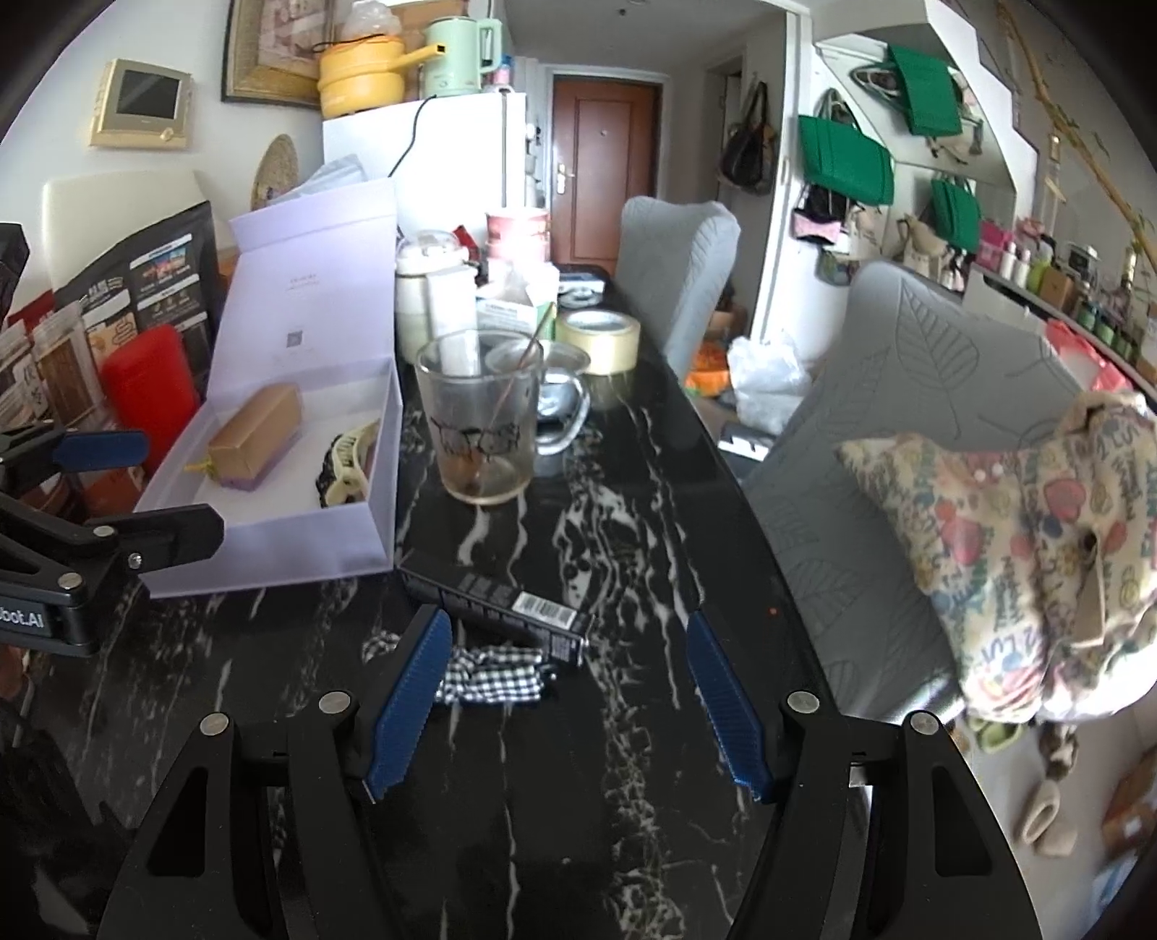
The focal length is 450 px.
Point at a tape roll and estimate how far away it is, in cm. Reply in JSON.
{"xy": [604, 334], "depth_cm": 47.4}
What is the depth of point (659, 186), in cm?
299.2
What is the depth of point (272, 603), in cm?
24.6
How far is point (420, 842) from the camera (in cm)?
15.0
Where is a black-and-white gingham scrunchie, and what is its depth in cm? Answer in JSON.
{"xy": [488, 674], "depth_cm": 20.3}
